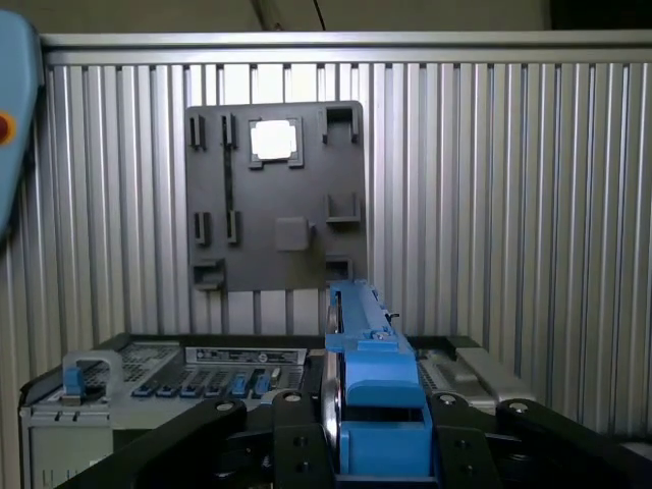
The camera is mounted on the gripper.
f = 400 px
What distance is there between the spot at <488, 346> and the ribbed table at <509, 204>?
17.4cm
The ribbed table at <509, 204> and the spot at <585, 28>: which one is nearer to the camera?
the ribbed table at <509, 204>
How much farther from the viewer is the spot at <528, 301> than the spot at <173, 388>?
13.4cm
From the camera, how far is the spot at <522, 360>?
48.5cm
